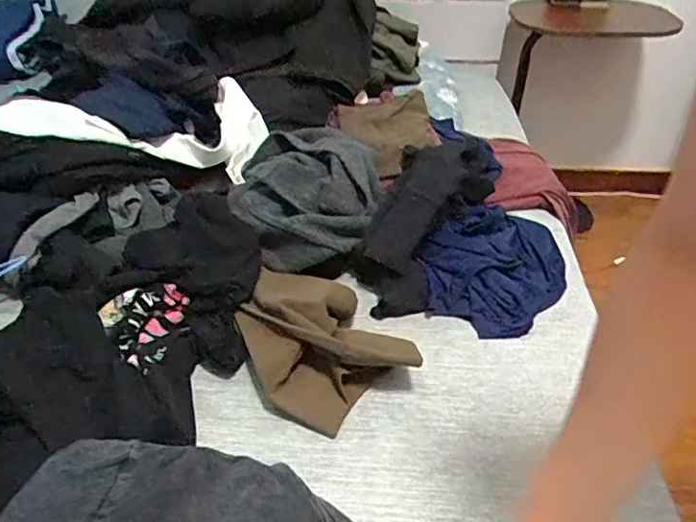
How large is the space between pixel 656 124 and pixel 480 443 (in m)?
1.449

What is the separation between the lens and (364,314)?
0.803 m

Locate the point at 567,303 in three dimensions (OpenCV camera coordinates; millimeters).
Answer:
(321, 63, 846)

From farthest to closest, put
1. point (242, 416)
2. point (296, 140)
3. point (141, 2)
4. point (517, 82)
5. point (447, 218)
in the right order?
point (517, 82) > point (141, 2) > point (296, 140) > point (447, 218) > point (242, 416)

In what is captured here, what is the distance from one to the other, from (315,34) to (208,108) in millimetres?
372

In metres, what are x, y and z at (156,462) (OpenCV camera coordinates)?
(-0.188, 0.197, 0.552)

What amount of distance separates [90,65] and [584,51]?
125.1cm

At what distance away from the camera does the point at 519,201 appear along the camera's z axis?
977mm

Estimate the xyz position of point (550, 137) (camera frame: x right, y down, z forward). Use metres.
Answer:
(0.580, -0.354, 1.658)

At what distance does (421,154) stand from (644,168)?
3.710ft

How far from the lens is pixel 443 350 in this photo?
75.1cm

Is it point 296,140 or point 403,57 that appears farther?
point 403,57

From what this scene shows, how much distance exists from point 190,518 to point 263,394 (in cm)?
17.7

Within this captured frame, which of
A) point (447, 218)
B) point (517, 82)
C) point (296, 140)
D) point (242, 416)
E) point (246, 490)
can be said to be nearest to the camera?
point (246, 490)

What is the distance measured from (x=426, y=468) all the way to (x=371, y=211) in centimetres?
38.5

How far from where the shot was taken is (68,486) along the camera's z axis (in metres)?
0.522

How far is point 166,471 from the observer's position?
55.4 centimetres

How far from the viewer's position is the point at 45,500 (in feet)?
1.683

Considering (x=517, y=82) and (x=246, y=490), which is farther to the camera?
(x=517, y=82)

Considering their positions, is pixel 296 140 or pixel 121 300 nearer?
pixel 121 300

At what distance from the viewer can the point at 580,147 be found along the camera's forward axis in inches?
66.88

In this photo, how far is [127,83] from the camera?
39.17 inches

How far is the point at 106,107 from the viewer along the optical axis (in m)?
0.927
